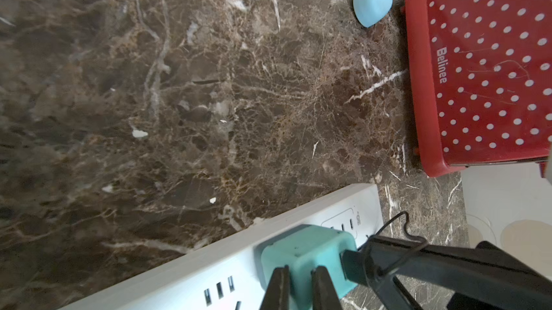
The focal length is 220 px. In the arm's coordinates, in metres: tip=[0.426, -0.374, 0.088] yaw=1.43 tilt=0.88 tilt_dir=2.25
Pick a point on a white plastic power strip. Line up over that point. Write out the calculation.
White plastic power strip: at (178, 284)
Spot straight below the gripper: (294, 276)
Error right in the image ≈ -0.038 m
Error up in the image ≈ -0.006 m
Image right, in the arm's axes = (cos(yaw), sin(yaw)) = (cos(1.43), sin(1.43)) = (0.140, 0.990)
Image up, in the arm's axes = (-sin(yaw), cos(yaw)) = (-0.990, 0.140)
Move = error right × image right + error up × image up = -0.038 × (0.140, 0.990) + (-0.006) × (-0.990, 0.140) = (0.001, -0.038) m
Target = tip + move = (0.426, -0.374) + (0.001, -0.038) = (0.427, -0.412) m
Length of the move = √(0.001² + (-0.038)²) = 0.038 m
Already lined up (within 0.02 m)? 0.038 ≥ 0.02, so no
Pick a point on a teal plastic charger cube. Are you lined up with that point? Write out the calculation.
Teal plastic charger cube: at (303, 257)
Spot straight below the gripper: (294, 276)
Error right in the image ≈ 0.005 m
Error up in the image ≈ 0.006 m
Image right, in the arm's axes = (cos(yaw), sin(yaw)) = (cos(1.43), sin(1.43)) = (0.140, 0.990)
Image up, in the arm's axes = (-sin(yaw), cos(yaw)) = (-0.990, 0.140)
Move = error right × image right + error up × image up = 0.005 × (0.140, 0.990) + 0.006 × (-0.990, 0.140) = (-0.005, 0.006) m
Target = tip + move = (0.426, -0.374) + (-0.005, 0.006) = (0.421, -0.368) m
Length of the move = √((-0.005)² + 0.006²) = 0.008 m
Lined up (within 0.02 m)? 0.008 < 0.02, so yes
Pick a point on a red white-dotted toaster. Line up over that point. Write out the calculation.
Red white-dotted toaster: at (496, 61)
Spot straight below the gripper: (294, 276)
Error right in the image ≈ 0.261 m
Error up in the image ≈ 0.168 m
Image right, in the arm's axes = (cos(yaw), sin(yaw)) = (cos(1.43), sin(1.43)) = (0.140, 0.990)
Image up, in the arm's axes = (-sin(yaw), cos(yaw)) = (-0.990, 0.140)
Move = error right × image right + error up × image up = 0.261 × (0.140, 0.990) + 0.168 × (-0.990, 0.140) = (-0.130, 0.282) m
Target = tip + move = (0.426, -0.374) + (-0.130, 0.282) = (0.296, -0.092) m
Length of the move = √((-0.130)² + 0.282²) = 0.311 m
Already lined up (within 0.02 m)? 0.311 ≥ 0.02, so no
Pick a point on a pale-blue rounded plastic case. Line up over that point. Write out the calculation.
Pale-blue rounded plastic case: at (373, 1)
Spot straight below the gripper: (294, 276)
Error right in the image ≈ 0.147 m
Error up in the image ≈ 0.232 m
Image right, in the arm's axes = (cos(yaw), sin(yaw)) = (cos(1.43), sin(1.43)) = (0.140, 0.990)
Image up, in the arm's axes = (-sin(yaw), cos(yaw)) = (-0.990, 0.140)
Move = error right × image right + error up × image up = 0.147 × (0.140, 0.990) + 0.232 × (-0.990, 0.140) = (-0.209, 0.178) m
Target = tip + move = (0.426, -0.374) + (-0.209, 0.178) = (0.217, -0.196) m
Length of the move = √((-0.209)² + 0.178²) = 0.275 m
Already lined up (within 0.02 m)? 0.275 ≥ 0.02, so no
